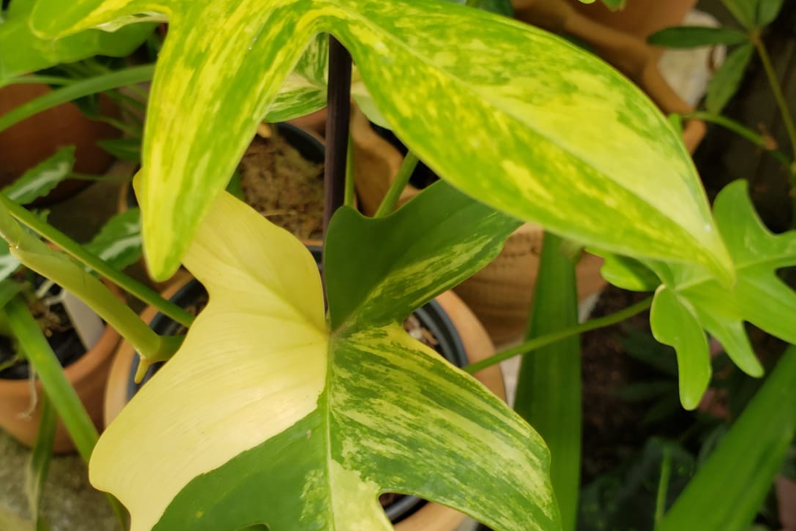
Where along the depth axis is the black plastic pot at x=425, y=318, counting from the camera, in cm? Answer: Around 53.3 centimetres
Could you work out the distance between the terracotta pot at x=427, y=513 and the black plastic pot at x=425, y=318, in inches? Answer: Around 4.2 inches
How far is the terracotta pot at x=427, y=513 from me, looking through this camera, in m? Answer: Around 0.473 metres
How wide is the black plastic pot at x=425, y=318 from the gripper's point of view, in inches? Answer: Around 6.0 inches
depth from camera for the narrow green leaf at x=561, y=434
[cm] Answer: Around 47.3 centimetres
